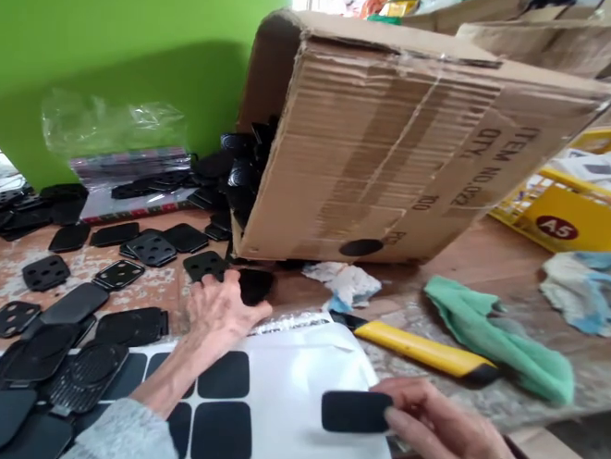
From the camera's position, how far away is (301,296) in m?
0.428

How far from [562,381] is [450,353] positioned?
0.306ft

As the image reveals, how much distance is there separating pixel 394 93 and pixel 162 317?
1.366 ft

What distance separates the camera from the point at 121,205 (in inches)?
20.24

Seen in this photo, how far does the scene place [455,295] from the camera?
42.9 centimetres

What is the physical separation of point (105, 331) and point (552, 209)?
0.703 m

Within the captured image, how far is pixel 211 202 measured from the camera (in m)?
0.540

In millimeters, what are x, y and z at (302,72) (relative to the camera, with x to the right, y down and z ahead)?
(-1, -155, 205)

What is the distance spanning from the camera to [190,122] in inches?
21.24

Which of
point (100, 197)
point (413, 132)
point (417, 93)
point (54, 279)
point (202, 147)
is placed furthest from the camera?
point (202, 147)

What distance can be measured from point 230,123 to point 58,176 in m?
0.402

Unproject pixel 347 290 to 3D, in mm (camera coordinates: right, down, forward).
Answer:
(48, 102, 410)

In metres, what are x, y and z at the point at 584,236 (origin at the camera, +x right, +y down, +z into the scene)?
(0.407, 0.007, 0.545)

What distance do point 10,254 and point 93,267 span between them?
0.178 meters

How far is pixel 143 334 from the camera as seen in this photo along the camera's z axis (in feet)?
1.141

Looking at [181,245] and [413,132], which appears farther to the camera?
[181,245]

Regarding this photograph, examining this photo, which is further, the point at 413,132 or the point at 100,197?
the point at 100,197

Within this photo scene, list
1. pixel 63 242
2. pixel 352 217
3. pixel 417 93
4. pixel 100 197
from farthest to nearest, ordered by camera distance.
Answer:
pixel 100 197, pixel 63 242, pixel 352 217, pixel 417 93

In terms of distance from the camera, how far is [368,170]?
0.950 ft

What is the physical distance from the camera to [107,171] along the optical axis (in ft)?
1.746

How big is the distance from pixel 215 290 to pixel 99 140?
45.3 cm

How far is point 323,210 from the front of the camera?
0.324 metres
